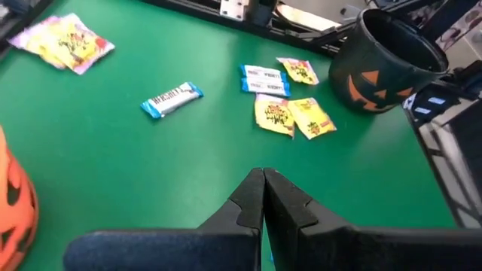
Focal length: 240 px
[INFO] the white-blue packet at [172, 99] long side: 9 cm
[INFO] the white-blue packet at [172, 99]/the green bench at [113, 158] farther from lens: the white-blue packet
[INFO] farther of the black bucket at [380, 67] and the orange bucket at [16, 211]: the black bucket
